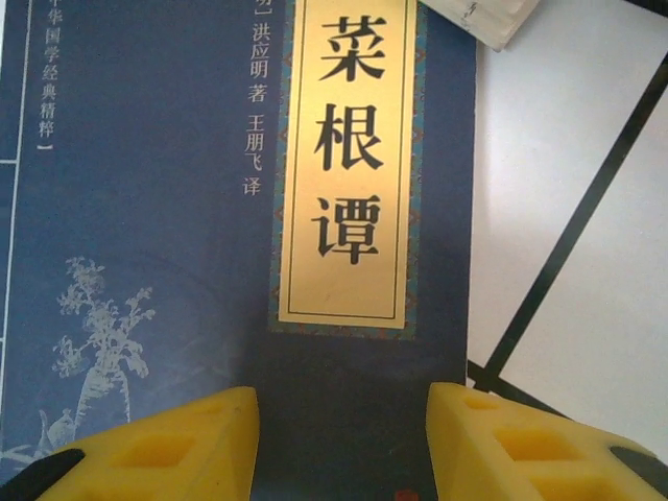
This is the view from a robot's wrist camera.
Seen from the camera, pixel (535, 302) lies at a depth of 4.0 inches.
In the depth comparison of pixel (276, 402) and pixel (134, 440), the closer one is pixel (134, 440).
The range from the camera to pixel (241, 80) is 4.1 inches.
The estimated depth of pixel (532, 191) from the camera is 4.0 inches.
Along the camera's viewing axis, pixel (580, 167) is 3.9 inches out.
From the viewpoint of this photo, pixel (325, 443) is 3.9 inches away.
